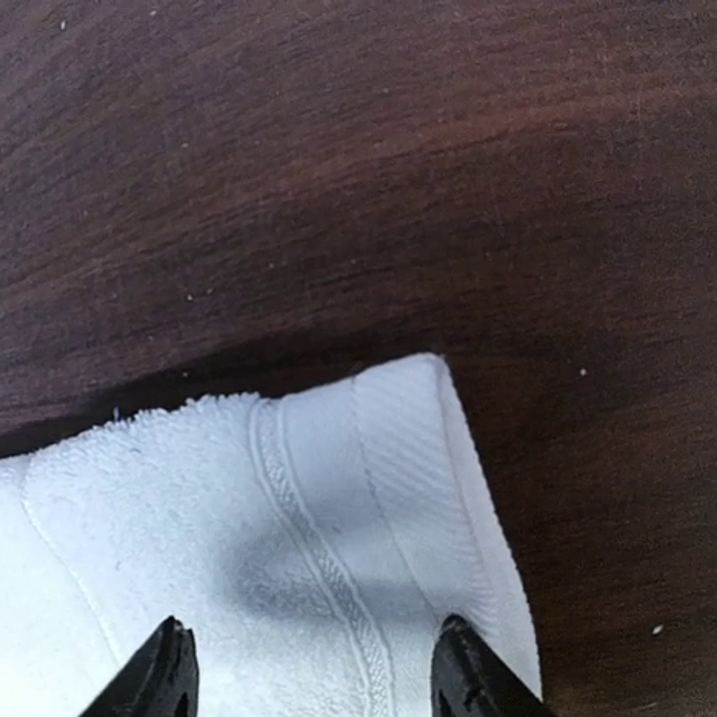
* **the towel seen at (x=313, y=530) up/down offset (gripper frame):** up 0.023 metres
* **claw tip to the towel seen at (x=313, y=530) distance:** 0.025 metres
